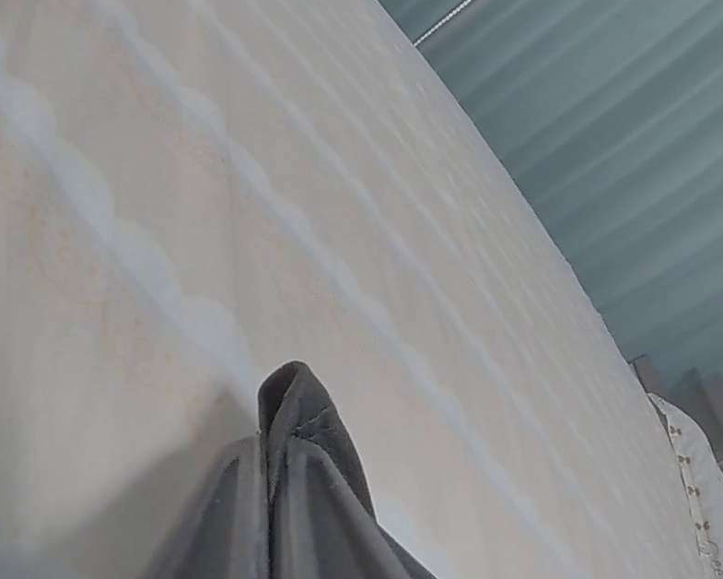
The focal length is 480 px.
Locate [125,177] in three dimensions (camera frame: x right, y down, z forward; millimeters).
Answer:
(-70, -32, 129)

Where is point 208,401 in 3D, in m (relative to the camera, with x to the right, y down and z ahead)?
(-0.039, 0.030, 0.120)

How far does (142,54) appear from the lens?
162 millimetres

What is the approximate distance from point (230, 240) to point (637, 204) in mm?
1444

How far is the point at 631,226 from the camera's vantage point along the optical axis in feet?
4.411

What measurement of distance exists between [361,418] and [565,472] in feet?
0.812

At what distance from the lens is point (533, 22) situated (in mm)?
1107

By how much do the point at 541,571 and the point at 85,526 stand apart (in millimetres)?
239

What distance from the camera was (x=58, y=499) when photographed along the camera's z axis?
0.257 ft

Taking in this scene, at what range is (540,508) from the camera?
27.3cm

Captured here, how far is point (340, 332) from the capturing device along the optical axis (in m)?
0.186

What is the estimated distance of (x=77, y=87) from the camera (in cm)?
12.5

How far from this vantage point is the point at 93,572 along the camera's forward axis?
0.255 feet

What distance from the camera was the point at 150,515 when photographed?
93 millimetres

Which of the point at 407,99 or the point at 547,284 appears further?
the point at 547,284

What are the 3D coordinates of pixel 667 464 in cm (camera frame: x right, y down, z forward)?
(72.9, 42.7, 105.6)

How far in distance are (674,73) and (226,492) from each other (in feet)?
4.820

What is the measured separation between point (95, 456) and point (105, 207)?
2.63 inches

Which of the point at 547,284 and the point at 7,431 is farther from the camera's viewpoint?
the point at 547,284

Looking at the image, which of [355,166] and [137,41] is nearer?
[137,41]

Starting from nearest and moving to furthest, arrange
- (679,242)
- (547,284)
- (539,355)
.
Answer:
(539,355), (547,284), (679,242)

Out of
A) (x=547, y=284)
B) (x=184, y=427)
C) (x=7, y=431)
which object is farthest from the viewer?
(x=547, y=284)

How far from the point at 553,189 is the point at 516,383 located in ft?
3.687
